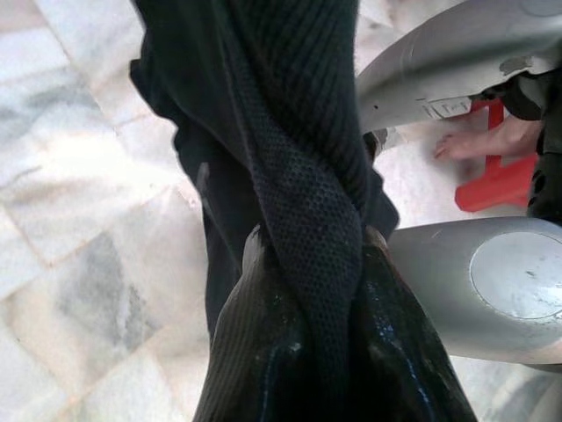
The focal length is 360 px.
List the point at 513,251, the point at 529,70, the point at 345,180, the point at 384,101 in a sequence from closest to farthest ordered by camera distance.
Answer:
1. the point at 345,180
2. the point at 513,251
3. the point at 529,70
4. the point at 384,101

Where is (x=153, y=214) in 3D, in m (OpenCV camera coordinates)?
(-0.299, 0.008, 0.801)

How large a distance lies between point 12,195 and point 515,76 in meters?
0.91

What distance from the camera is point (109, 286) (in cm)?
75.0

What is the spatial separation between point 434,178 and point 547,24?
2.507 ft

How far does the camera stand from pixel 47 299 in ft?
2.36

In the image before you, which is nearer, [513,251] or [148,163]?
[513,251]

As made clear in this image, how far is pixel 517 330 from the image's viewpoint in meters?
0.20

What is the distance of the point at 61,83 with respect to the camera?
82.1 cm

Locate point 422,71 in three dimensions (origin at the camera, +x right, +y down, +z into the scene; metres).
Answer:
(0.138, -0.138, 0.349)

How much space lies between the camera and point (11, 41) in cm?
82.0

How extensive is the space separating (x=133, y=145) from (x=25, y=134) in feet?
0.75

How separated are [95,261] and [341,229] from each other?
2.686 feet

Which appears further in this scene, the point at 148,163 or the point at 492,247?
the point at 148,163

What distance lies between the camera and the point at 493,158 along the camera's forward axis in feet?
3.00

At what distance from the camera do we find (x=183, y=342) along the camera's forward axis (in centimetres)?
75.6

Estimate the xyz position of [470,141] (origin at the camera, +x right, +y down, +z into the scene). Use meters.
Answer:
(0.477, -0.176, 0.901)

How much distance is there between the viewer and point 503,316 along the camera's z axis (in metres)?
0.21

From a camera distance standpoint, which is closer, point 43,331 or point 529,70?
point 529,70

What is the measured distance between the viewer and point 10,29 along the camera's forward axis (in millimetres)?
826

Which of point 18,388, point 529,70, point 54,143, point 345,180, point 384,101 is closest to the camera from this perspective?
point 345,180

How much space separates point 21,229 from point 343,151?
2.905ft

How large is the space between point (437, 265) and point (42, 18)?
1049 mm
